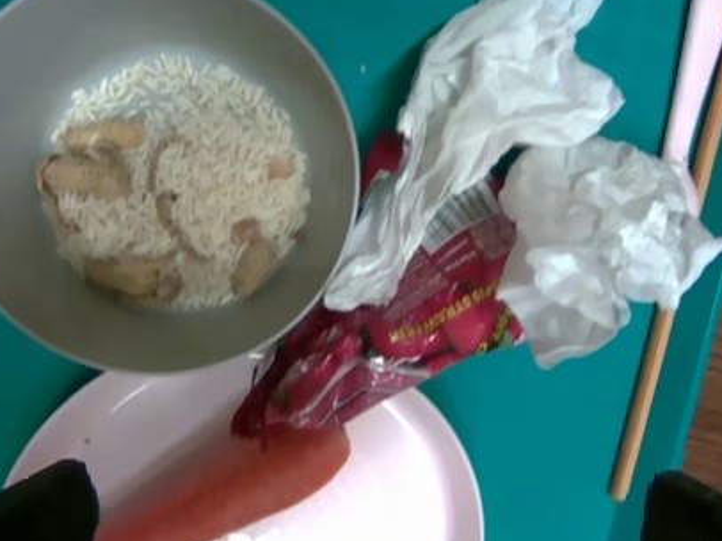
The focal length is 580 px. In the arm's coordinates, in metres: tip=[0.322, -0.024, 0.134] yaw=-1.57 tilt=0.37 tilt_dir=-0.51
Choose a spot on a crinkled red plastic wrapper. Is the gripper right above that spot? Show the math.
Crinkled red plastic wrapper: at (352, 356)
Spot straight below the gripper: (317, 360)
Gap right in the image ≈ 0.012 m
Gap up in the image ≈ 0.000 m
Image right, in the arm's axes = (cos(yaw), sin(yaw)) = (cos(-1.57), sin(-1.57)) = (0.001, -1.000)
Image up, in the arm's axes = (-sin(yaw), cos(yaw)) = (1.000, 0.001)
Move = gap right × image right + gap up × image up = 0.012 × (0.001, -1.000) + 0.000 × (1.000, 0.001) = (0.000, -0.012) m
Goal = tip + move = (0.322, -0.024) + (0.000, -0.012) = (0.322, -0.036) m
Distance to move = √(0.000² + (-0.012)²) = 0.012 m
Lined up (within 0.02 m)? 0.012 < 0.02, so yes
